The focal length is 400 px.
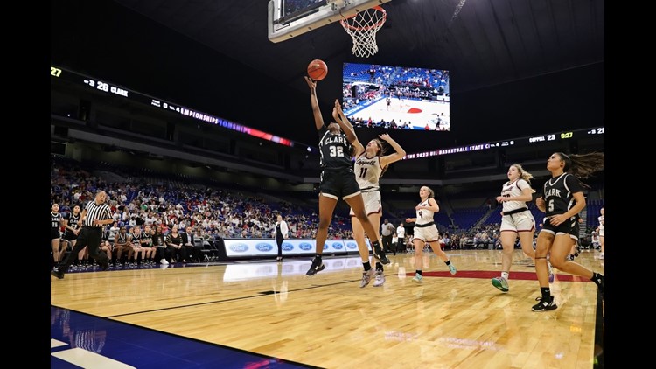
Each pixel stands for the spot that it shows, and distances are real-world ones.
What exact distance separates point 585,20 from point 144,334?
25.7 meters

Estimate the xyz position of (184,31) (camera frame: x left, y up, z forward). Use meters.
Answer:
(7.29, 7.73, 20.05)

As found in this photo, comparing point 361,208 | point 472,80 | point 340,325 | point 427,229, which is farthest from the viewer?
point 472,80

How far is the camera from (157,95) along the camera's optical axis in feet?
66.9

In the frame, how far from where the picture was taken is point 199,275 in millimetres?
7695

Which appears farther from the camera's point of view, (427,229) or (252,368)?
(427,229)

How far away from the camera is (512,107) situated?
29969 millimetres

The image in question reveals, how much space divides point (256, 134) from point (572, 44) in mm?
19973

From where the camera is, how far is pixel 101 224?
7215 millimetres

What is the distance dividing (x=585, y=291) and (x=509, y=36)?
70.6 ft

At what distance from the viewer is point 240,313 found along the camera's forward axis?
3463 mm

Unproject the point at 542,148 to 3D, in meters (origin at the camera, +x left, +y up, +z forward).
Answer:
(-17.62, 2.98, 32.47)

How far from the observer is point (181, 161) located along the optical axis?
2367 centimetres

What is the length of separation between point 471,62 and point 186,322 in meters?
27.3

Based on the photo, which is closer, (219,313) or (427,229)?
(219,313)

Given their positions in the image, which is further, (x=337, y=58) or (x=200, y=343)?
(x=337, y=58)

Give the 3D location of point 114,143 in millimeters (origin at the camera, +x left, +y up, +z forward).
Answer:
(10756, 2046, 19906)

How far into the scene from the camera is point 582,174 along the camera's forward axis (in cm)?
476

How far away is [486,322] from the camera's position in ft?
10.1

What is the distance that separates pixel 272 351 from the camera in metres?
2.22

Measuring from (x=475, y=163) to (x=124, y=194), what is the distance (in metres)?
29.0

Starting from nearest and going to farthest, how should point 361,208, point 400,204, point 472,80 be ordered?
1. point 361,208
2. point 472,80
3. point 400,204

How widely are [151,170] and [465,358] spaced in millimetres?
25024
